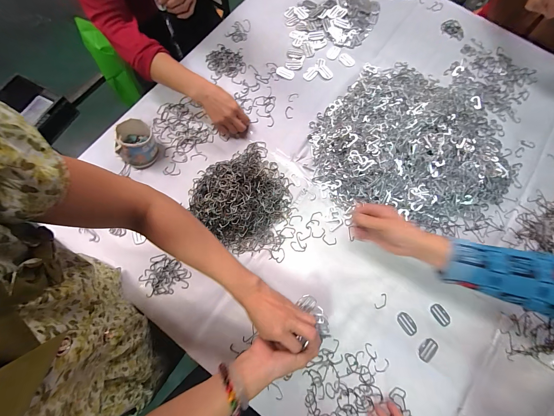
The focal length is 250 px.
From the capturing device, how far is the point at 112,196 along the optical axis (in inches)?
11.55

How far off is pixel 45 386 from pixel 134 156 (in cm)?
44.6

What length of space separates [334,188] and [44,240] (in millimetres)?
513

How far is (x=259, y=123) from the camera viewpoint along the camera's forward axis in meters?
0.643

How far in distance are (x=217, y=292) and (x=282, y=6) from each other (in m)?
0.858

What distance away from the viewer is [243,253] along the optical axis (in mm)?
542

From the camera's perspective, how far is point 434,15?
0.794 meters

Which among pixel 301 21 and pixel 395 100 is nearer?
pixel 395 100

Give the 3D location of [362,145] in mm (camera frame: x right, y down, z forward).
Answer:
(200, -146, 574)

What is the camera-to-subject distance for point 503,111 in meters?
0.685

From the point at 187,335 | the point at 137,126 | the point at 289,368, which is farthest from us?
the point at 137,126

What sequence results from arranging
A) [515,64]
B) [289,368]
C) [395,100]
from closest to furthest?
[289,368] → [395,100] → [515,64]

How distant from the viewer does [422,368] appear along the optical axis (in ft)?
1.628

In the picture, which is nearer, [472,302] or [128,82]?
[472,302]

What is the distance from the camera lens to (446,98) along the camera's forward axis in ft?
2.054

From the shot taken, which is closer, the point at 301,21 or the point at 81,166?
the point at 81,166

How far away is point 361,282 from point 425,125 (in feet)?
1.318

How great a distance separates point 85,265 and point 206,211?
236 millimetres

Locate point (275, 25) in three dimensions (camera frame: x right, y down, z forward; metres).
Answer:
(-0.004, -0.553, 0.747)

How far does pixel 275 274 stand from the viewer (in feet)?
1.747

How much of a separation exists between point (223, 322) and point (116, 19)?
66.9 centimetres

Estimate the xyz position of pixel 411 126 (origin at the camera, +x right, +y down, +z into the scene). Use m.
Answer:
(0.322, -0.196, 0.592)

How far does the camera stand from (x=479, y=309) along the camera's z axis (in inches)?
20.83
